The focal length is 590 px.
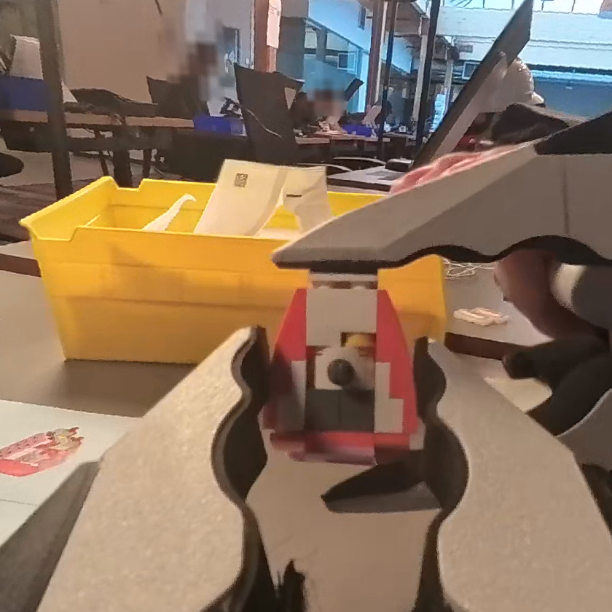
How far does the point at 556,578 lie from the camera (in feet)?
0.222

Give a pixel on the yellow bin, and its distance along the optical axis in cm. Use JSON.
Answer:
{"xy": [135, 298], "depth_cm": 42.8}

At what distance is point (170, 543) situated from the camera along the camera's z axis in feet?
0.251

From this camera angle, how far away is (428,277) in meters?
0.421

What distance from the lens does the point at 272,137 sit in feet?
7.784

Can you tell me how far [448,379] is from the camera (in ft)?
0.368

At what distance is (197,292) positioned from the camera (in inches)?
16.74

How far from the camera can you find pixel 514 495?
0.268 feet

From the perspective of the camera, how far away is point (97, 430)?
1.144 ft

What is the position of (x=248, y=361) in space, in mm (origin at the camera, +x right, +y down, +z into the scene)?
(-12, 12, 124)
